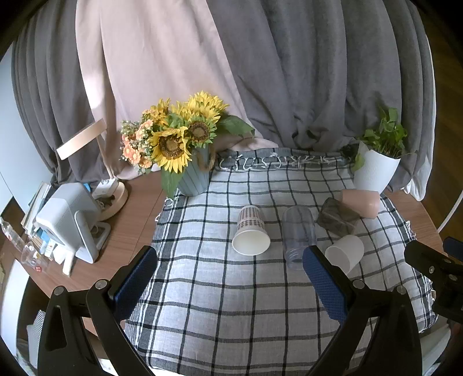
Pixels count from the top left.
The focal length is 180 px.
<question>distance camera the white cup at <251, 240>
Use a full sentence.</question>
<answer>The distance between the lens and the white cup at <251, 240> is 328 millimetres.</answer>
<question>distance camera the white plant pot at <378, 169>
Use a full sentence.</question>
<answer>The distance between the lens and the white plant pot at <378, 169> is 345 millimetres.</answer>
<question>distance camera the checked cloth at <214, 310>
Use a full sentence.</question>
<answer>The distance between the lens and the checked cloth at <214, 310> is 274 millimetres.</answer>
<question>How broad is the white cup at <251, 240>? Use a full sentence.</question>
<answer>The estimated width of the white cup at <251, 240> is 62 millimetres.</answer>
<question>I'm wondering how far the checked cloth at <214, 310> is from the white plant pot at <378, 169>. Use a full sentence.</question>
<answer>The straight-line distance between the white plant pot at <378, 169> and the checked cloth at <214, 310> is 512 millimetres.</answer>
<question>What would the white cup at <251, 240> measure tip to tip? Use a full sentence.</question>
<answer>The object referred to as the white cup at <251, 240> is roughly 97 millimetres long.</answer>
